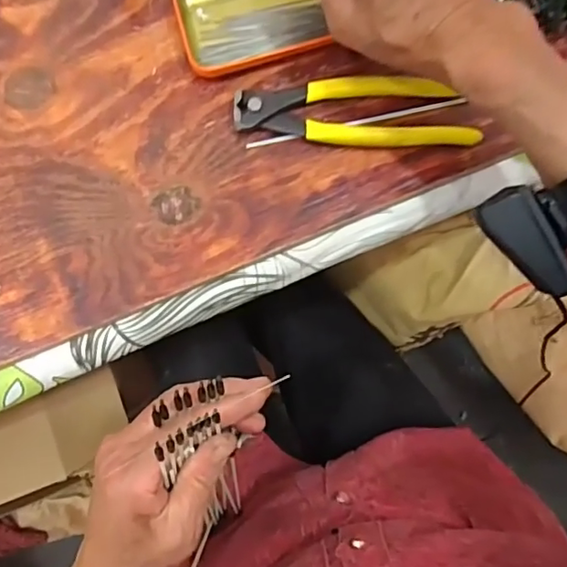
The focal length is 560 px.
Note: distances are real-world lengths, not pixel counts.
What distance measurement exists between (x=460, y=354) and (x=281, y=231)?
872 mm

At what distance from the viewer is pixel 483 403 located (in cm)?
118.4

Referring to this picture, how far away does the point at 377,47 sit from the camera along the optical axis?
355 mm

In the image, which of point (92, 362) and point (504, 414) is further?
point (504, 414)

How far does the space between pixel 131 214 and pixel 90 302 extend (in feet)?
0.23

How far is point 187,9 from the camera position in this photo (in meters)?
0.42

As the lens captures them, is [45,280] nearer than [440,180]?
Yes

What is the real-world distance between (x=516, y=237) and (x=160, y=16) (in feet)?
0.96

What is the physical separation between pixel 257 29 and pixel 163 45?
0.226 feet

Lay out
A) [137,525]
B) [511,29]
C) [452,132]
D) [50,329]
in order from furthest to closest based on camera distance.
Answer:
[452,132], [50,329], [511,29], [137,525]

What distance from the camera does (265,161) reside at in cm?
40.9

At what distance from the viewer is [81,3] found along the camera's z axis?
42.2cm

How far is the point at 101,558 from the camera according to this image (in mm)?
292

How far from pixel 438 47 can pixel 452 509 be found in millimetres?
316

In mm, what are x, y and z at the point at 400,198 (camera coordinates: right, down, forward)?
(77, -56, 413)

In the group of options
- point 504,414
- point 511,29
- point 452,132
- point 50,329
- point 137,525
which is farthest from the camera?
point 504,414

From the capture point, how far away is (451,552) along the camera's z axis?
0.30m

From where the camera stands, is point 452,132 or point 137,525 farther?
point 452,132

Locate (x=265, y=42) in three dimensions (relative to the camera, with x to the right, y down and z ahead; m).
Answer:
(-0.017, -0.170, 0.425)

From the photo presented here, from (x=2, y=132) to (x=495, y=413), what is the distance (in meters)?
1.06

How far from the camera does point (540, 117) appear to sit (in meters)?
0.33

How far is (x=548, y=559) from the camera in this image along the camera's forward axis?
277mm

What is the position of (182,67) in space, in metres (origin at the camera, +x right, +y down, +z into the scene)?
(-0.077, -0.154, 0.418)
